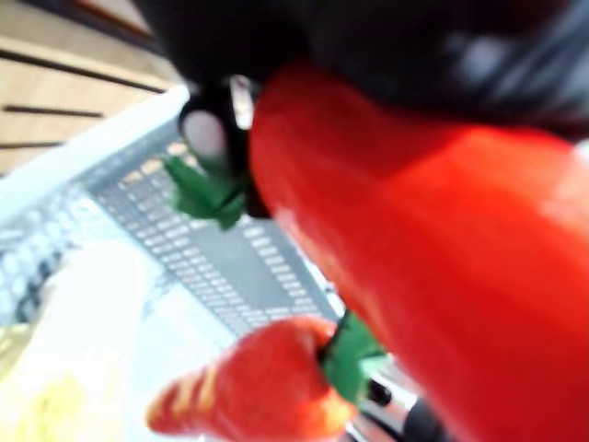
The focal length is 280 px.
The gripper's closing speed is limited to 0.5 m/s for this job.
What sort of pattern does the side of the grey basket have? It has rows of small openings, like a grid.
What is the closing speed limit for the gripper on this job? The gripper's closing speed is limited to 0.5 m/s.
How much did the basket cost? I can't tell the basket's price from a photo.
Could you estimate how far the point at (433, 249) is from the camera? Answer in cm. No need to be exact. 4cm
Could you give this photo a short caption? Red vegetable-like items by a grey basket
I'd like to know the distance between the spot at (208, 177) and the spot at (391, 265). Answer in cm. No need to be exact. 8cm
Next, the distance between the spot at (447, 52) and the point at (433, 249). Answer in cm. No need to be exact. 3cm
